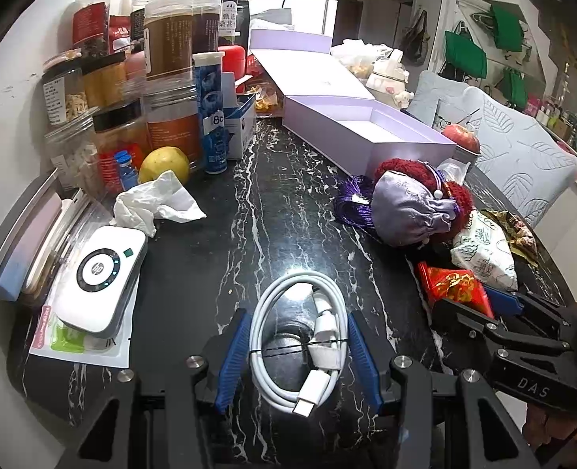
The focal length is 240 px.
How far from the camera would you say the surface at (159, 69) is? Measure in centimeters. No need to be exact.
~19 centimeters
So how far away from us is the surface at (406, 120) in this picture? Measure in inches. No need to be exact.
~16 inches
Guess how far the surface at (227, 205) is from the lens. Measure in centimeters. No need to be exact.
~23 centimeters
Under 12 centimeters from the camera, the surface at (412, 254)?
no
